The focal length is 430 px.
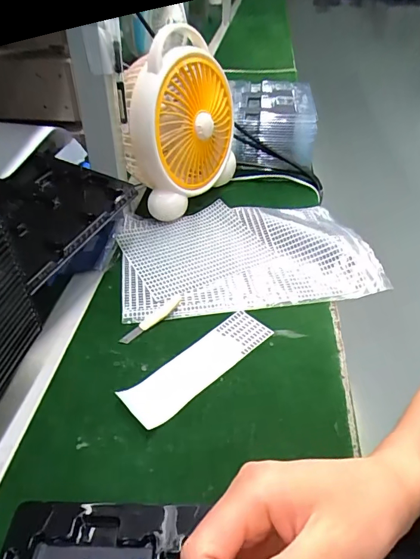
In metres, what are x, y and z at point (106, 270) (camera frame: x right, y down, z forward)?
(-0.136, -0.011, 0.560)

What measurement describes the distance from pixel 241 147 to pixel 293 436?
22.06 inches

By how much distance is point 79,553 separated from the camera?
305 millimetres

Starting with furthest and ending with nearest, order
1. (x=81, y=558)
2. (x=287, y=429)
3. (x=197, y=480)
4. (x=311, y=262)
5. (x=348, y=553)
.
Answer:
1. (x=311, y=262)
2. (x=287, y=429)
3. (x=197, y=480)
4. (x=81, y=558)
5. (x=348, y=553)

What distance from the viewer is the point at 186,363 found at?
0.45 meters

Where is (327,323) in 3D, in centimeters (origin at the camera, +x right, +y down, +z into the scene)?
(13.6, 5.1, 49.3)

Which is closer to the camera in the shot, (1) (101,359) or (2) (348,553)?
(2) (348,553)

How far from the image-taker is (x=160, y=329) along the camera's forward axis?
19.22 inches

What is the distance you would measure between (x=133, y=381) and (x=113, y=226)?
0.909 feet

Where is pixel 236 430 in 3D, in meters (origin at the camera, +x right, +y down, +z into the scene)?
(0.025, 0.140, 0.394)

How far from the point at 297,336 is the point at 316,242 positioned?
169 mm

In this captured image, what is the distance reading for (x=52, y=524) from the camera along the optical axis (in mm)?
318

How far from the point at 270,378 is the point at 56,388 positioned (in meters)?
0.21

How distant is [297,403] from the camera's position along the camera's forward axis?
0.41 m

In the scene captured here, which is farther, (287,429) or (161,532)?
(287,429)

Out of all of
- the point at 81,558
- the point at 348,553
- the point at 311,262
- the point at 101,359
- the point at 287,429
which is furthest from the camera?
the point at 311,262

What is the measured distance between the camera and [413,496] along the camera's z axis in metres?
0.22

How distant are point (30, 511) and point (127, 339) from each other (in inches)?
7.45

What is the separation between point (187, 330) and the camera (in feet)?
1.61

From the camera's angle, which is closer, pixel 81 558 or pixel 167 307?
pixel 81 558

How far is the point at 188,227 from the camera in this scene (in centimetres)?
65.3

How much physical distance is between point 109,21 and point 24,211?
0.773 feet

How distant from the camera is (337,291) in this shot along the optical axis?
53.7 centimetres
